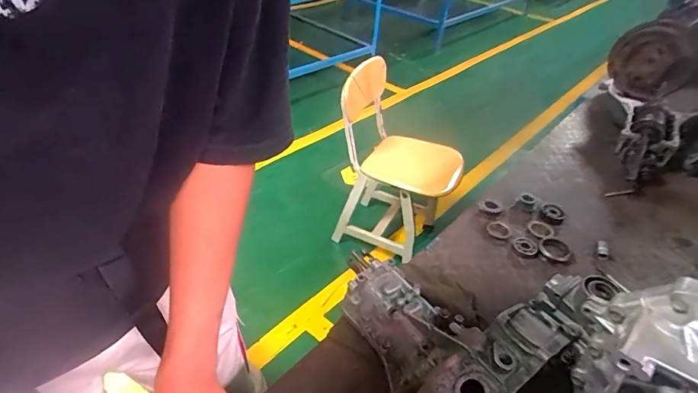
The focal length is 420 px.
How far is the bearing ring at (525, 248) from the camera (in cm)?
98.7
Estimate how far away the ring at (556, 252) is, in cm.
95.1
